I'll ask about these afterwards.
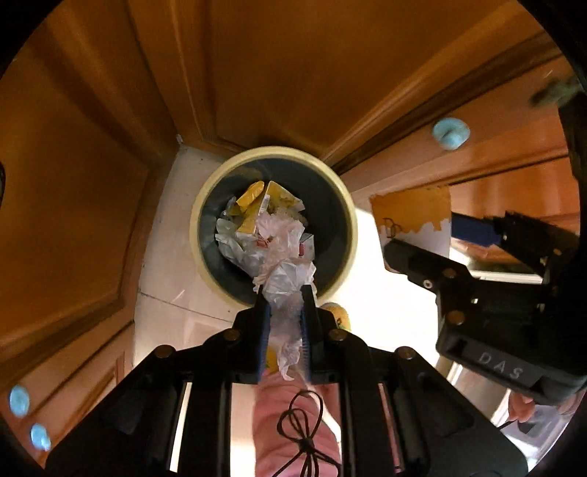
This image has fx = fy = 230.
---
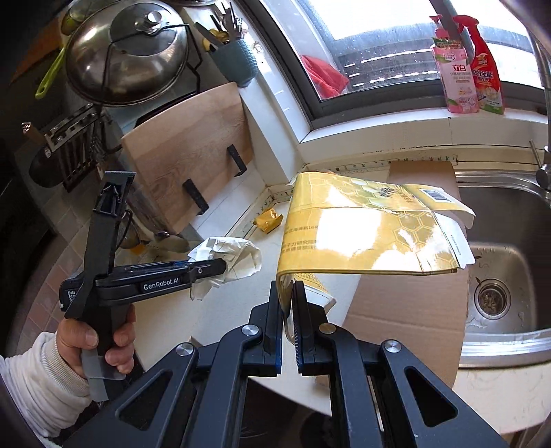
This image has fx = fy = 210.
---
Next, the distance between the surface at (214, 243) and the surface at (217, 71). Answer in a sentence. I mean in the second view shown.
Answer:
Taking depth into account, the surface at (214, 243) and the surface at (217, 71) are 0.46 meters apart.
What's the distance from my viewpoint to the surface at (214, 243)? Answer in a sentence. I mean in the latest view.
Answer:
The distance between the lens and the surface at (214, 243) is 0.25 meters.
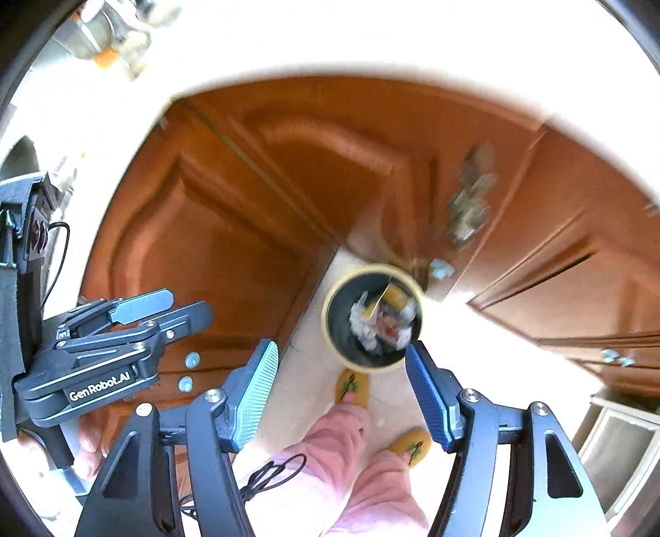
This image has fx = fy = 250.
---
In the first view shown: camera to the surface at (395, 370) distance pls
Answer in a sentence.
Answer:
Looking through the camera, the surface at (395, 370) is about 0.06 meters away.
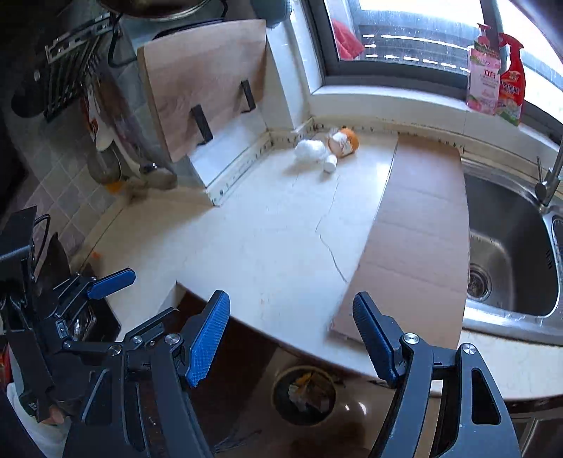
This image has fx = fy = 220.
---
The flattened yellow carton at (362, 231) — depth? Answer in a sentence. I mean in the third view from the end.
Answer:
The estimated depth of the flattened yellow carton at (362, 231) from the camera is 0.09 meters.
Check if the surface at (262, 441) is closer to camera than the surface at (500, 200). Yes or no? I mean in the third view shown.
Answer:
no
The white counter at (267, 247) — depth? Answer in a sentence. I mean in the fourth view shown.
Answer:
Measured from the camera, the white counter at (267, 247) is 0.40 meters away.
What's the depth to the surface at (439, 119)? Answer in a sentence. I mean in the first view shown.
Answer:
Along the camera's viewing axis, the surface at (439, 119) is 0.16 meters out.
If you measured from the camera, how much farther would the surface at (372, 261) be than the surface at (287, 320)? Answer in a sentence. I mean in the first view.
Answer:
The distance from the camera to the surface at (372, 261) exceeds that to the surface at (287, 320) by 0.49 meters.
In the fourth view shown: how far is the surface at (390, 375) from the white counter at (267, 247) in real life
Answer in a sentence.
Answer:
The vector from the white counter at (267, 247) to the surface at (390, 375) has a length of 0.34 meters.
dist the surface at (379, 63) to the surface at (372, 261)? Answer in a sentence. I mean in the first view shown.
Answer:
The Euclidean distance from the surface at (379, 63) to the surface at (372, 261) measures 0.54 meters.
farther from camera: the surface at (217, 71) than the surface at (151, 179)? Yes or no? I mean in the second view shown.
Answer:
yes
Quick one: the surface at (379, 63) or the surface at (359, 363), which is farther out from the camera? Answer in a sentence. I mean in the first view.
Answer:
Of the surface at (359, 363) and the surface at (379, 63), the camera is farther from the surface at (379, 63).
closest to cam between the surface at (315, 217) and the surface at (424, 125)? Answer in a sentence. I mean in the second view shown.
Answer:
Of the surface at (315, 217) and the surface at (424, 125), the one in front from the camera's view is the surface at (315, 217).
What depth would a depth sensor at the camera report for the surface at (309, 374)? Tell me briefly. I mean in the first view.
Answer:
The surface at (309, 374) sits 0.07 meters from the camera.
